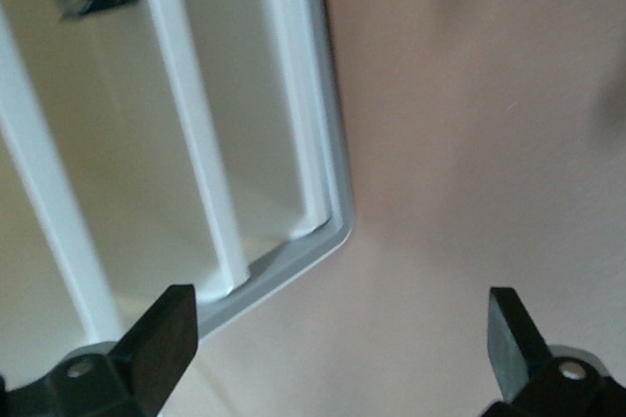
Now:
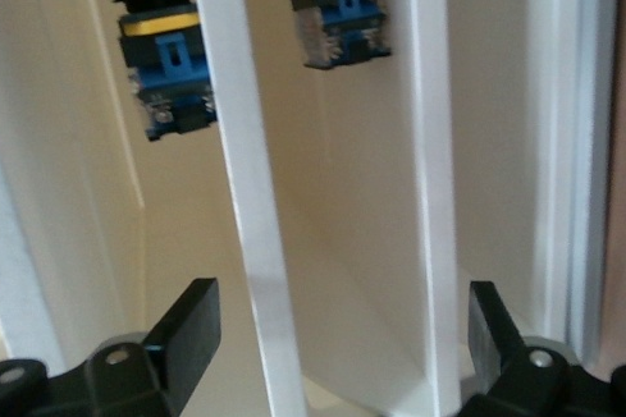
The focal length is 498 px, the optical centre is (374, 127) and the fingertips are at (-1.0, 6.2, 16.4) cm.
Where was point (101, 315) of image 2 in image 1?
out of view
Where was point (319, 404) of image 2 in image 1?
[132, 310]
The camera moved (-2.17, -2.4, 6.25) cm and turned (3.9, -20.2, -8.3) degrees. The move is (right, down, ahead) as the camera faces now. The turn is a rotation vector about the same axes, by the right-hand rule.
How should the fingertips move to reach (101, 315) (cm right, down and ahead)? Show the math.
Same point in image 1: out of view, so can't triangulate
Estimated depth ≈ 19.9 cm
Right of the camera = (x − centre x) × depth ÷ focal length = (101 − 374) × 19.9 ÷ 498 = -10.9 cm
Down from the camera = (y − centre y) × depth ÷ focal length = (315 − 127) × 19.9 ÷ 498 = 7.5 cm
From the fingertips = (right, down, depth) − fingertips = (-10.9, 7.5, 19.9) − (-1.0, 6.2, 16.4) = (-9.9, 1.3, 3.5) cm
Between the fingers? no
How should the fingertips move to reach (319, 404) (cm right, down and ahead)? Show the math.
Same point in image 1: (132, 310)
Lens distortion: small
Corrected for the turn = (132, 310) rotated by (-3.9, 20.2, 8.3) degrees = (297, 306)
Parallax in y = 306 − 404 = -98 px
Pixels from centre = 306 − 127 = 179 px
Depth = (focal length × move down − pixels from centre × move ahead) ÷ parallax = (498 × (-2.4) − 179 × 6.25) ÷ (-98) = (-1195.2 − 1118.75) ÷ (-98) = -2313.95 ÷ (-98) = 23.6 cm
Right of the camera ≈ -2.6 cm
Down from the camera ≈ 13.3 cm
From the fingertips = (right, down, depth) − fingertips = (-2.6, 13.3, 23.6) − (-1.0, 6.2, 16.4) = (-1.6, 7.1, 7.2) cm
Between the fingers? no
